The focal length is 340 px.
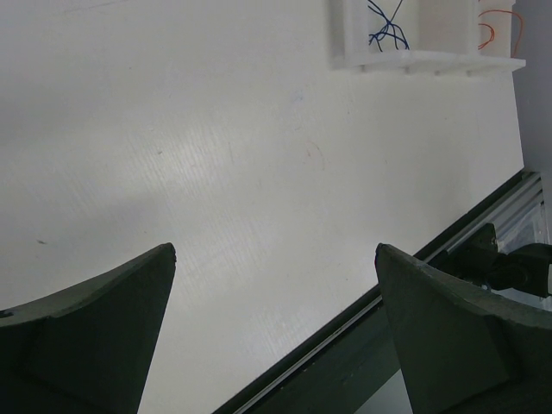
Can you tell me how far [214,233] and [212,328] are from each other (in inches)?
4.42

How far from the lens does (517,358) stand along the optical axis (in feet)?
0.203

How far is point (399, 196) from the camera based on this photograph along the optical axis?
0.527 metres

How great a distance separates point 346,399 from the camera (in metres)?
0.514

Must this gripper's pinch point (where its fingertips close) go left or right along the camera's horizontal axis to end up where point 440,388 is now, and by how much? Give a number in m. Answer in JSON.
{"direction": "right", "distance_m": 0.046}

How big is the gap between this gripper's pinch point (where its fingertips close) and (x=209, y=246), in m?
0.244

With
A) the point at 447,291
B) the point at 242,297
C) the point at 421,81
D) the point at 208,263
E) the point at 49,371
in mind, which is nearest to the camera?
the point at 49,371

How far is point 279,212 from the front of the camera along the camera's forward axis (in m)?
0.421

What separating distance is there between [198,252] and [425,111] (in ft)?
1.358

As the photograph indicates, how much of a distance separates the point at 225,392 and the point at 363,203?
0.310 metres

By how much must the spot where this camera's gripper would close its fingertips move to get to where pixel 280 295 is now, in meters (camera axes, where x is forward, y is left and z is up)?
(0.287, -0.005, -0.090)

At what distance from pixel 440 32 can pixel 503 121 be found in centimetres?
27.7

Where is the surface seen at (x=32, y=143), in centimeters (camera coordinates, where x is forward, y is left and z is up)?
(29.0, 21.3, 6.0)

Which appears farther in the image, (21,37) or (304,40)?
(304,40)

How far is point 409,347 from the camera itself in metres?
0.113

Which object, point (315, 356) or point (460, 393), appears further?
point (315, 356)

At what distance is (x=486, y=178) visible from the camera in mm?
641

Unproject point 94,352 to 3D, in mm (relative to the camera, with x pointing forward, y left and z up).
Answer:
(85, 46, -35)

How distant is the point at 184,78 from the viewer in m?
0.347

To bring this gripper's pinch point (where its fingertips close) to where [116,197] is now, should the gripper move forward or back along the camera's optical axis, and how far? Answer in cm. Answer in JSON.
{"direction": "forward", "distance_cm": 17.8}

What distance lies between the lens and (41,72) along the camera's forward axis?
11.35 inches

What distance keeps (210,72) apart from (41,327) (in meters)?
0.341

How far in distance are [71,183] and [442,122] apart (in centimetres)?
54.0

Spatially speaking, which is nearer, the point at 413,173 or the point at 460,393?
the point at 460,393

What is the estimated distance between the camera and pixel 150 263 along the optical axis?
121 mm

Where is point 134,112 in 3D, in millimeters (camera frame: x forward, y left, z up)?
(327, 140, 97)

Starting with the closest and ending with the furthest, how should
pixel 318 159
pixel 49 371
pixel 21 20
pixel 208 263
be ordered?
pixel 49 371, pixel 21 20, pixel 208 263, pixel 318 159
